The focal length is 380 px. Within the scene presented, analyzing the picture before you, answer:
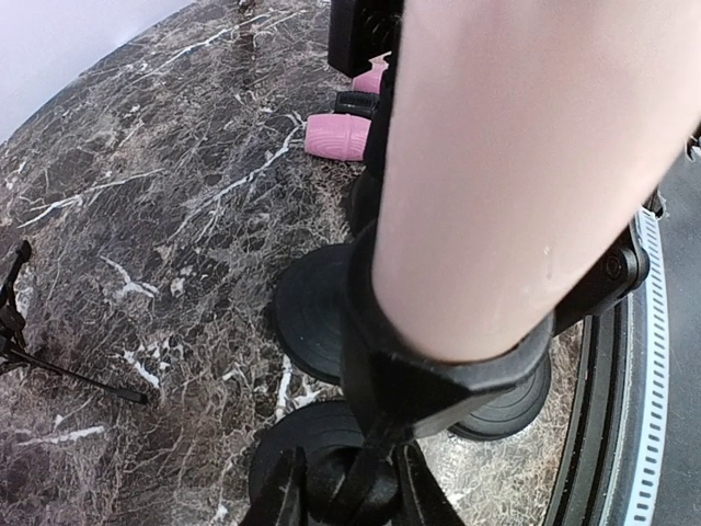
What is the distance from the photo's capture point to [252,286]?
28.1 centimetres

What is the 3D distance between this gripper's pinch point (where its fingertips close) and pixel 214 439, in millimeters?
167

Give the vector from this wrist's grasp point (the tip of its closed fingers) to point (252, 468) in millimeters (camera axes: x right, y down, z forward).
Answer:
(-59, 76, 119)

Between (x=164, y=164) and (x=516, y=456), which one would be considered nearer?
(x=516, y=456)

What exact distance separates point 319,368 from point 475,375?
0.192m

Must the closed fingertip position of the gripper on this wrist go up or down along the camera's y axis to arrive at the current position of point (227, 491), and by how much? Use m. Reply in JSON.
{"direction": "down", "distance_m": 0.092}

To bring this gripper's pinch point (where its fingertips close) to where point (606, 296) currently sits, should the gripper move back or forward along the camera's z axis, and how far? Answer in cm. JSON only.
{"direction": "forward", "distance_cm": 4.4}

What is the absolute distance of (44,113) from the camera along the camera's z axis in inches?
14.51

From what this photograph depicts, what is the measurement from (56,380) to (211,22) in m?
0.559

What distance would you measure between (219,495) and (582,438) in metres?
0.276

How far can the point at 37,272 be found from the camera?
0.857 feet

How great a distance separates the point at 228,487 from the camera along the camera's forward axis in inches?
8.12

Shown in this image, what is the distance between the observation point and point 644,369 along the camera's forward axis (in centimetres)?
27.0

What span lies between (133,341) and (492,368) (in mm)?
263

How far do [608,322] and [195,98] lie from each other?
505 millimetres

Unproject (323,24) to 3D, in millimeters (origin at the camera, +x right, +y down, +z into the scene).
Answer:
(-28, -381, 515)

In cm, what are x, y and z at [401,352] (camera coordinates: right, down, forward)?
(1.1, 1.6, 6.6)

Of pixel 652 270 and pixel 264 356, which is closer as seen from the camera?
pixel 264 356

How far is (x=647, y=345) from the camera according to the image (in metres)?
0.283

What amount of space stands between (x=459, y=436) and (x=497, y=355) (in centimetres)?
21.1

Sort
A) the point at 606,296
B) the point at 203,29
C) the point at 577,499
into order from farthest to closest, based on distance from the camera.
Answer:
the point at 203,29
the point at 577,499
the point at 606,296

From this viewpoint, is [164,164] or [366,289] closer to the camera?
[366,289]

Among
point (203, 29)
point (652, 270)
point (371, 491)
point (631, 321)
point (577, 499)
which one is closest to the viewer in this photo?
point (371, 491)

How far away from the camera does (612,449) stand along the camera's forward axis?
23.3 cm

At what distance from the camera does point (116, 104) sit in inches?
14.94

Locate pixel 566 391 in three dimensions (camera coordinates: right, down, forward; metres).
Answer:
(0.185, 0.104, 0.259)

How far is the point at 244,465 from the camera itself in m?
0.216
